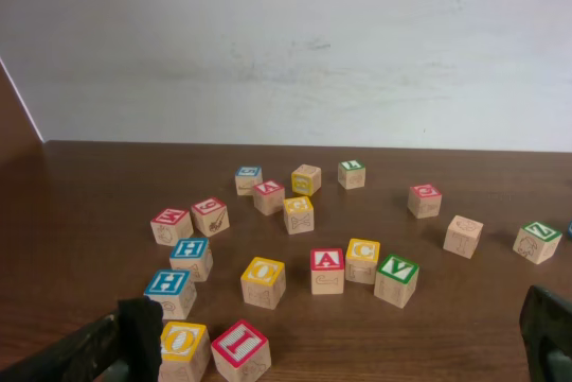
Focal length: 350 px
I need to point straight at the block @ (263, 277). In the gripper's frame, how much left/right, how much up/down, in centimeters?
Left 5.8 cm and down 12.6 cm.

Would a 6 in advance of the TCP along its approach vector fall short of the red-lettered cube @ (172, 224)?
Yes.

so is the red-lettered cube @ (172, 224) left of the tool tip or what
Yes.

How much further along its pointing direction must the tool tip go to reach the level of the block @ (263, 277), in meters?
0.165 m.

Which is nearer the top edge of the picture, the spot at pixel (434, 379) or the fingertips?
The fingertips.

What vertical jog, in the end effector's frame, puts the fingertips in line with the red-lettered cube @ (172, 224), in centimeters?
Down 11.9 cm.

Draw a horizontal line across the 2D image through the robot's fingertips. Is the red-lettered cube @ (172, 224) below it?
No.

